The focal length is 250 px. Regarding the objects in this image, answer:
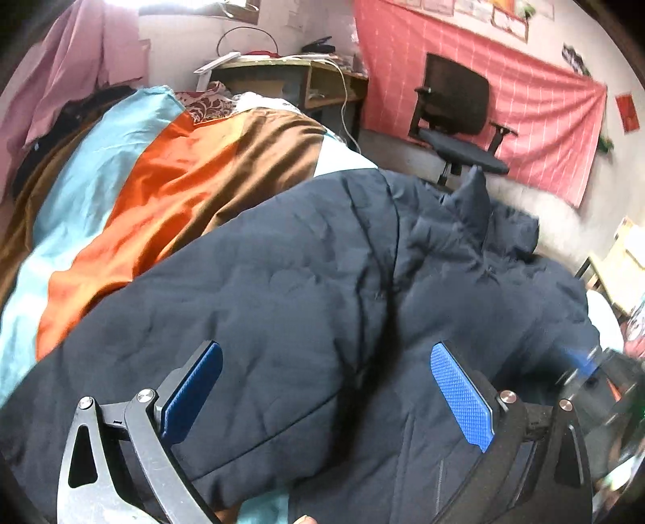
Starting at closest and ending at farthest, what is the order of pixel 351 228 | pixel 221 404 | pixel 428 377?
pixel 221 404
pixel 428 377
pixel 351 228

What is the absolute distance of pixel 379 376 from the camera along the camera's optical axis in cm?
19.3

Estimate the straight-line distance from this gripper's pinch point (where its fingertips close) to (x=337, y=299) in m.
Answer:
0.062

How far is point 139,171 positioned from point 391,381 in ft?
1.411

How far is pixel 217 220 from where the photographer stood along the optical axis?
0.881 ft

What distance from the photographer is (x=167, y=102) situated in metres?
0.344

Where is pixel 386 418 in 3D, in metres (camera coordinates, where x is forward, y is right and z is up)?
(0.168, 0.051, -0.117)

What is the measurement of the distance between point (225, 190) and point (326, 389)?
0.872ft

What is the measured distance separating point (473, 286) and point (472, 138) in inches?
56.40

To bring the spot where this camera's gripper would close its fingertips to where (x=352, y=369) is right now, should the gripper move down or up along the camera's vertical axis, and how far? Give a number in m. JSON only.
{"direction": "down", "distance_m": 0.037}

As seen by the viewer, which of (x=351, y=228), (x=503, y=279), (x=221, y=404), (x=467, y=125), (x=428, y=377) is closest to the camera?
(x=221, y=404)

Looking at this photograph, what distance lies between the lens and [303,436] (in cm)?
13.2

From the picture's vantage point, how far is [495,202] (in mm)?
376

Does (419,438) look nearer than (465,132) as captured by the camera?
Yes

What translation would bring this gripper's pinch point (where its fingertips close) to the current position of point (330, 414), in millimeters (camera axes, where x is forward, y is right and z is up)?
(14, 6, -59)

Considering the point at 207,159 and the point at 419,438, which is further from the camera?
the point at 207,159

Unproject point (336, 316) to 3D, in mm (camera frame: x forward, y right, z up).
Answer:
(182, 10, -33)

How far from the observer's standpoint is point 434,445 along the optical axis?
0.491 ft

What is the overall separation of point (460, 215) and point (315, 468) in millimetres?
366

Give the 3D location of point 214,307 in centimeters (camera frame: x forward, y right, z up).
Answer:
(16.9, -7.9, -2.7)

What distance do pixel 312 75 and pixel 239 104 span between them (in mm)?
232

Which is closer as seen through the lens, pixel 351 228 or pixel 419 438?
pixel 419 438

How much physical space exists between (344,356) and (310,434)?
61 mm

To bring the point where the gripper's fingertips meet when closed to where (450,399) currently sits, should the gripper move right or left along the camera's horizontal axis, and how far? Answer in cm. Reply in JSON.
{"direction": "right", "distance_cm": 5.2}

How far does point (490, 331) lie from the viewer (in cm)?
22.6

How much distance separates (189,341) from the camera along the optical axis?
0.150m

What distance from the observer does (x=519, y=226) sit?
35.4cm
